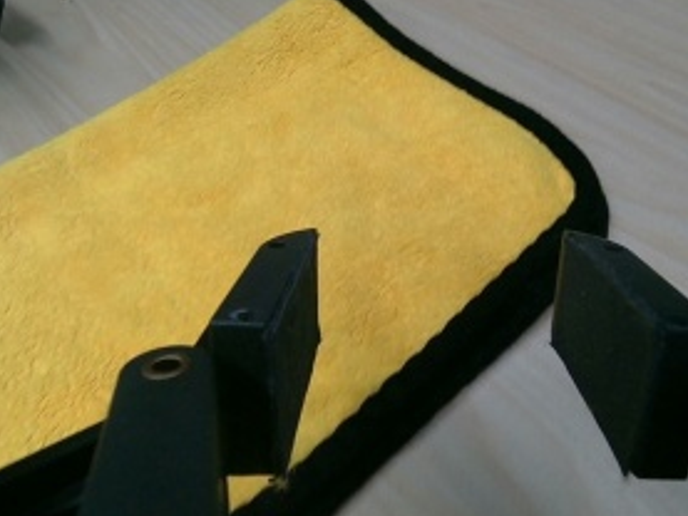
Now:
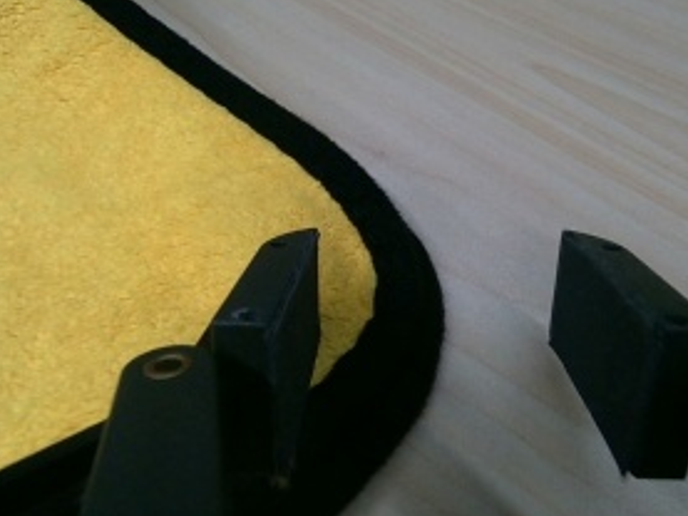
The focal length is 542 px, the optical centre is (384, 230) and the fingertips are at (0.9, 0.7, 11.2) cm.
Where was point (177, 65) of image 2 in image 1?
[429, 66]
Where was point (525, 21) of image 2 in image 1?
[640, 56]
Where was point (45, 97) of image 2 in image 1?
[341, 81]
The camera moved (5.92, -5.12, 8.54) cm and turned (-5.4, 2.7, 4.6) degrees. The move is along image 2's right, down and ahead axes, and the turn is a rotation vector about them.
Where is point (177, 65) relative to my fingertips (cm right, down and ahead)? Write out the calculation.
Match in image 1: (429, 66)
Lens distortion: small
Without the rotation = (429, 66) rotated by (5.4, -2.7, -4.6) degrees = (389, 7)
Shift in x = 389 - 177 = 212 px
Pixels from centre = 389 - 384 = 5 px
Depth = (focal length × move right - pixels from centre × move ahead) / shift = (542 × 5.92 - 5 × 8.54) / 212 = (3208.64 - 42.7) / 212 = 3165.94 / 212 = 14.9 cm
Right of the camera = (x - centre x) × depth / focal length = (177 - 384) × 14.9 / 542 = -5.7 cm
Down from the camera = (y - centre y) × depth / focal length = (65 - 230) × 14.9 / 542 = -4.5 cm
From the fingertips = (right, down, depth) - fingertips = (-5.7, -4.5, 14.9) - (0.9, 0.7, 11.2) = (-6.6, -5.2, 3.7) cm
Between the fingers? no
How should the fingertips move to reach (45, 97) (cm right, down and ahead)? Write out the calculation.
Match in image 1: (341, 81)
Lens distortion: small
Without the rotation = (341, 81) rotated by (5.4, -2.7, -4.6) degrees = (299, 29)
Shift in x = 299 - 45 = 254 px
Pixels from centre = 299 - 384 = -85 px
Depth = (focal length × move right - pixels from centre × move ahead) / shift = (542 × 5.92 - (-85) × 8.54) / 254 = (3208.64 - (-725.9)) / 254 = 3934.54 / 254 = 15.5 cm
Right of the camera = (x - centre x) × depth / focal length = (45 - 384) × 15.5 / 542 = -9.7 cm
Down from the camera = (y - centre y) × depth / focal length = (97 - 230) × 15.5 / 542 = -3.8 cm
From the fingertips = (right, down, depth) - fingertips = (-9.7, -3.8, 15.5) - (0.9, 0.7, 11.2) = (-10.6, -4.5, 4.3) cm
Between the fingers? no
